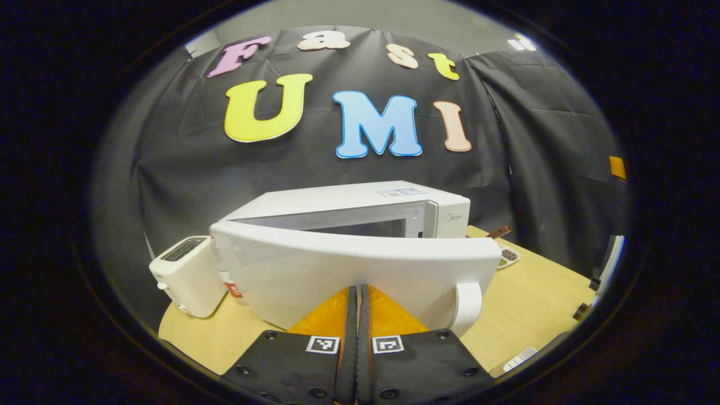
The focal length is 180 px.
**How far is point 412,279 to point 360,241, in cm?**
Roughly 6.1 cm.

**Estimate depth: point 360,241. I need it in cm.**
Roughly 15.7 cm.

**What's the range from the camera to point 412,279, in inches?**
Roughly 5.4 in.

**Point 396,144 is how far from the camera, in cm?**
Roughly 66.2 cm.

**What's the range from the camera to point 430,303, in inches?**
Roughly 5.6 in.

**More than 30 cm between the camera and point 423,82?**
Yes.

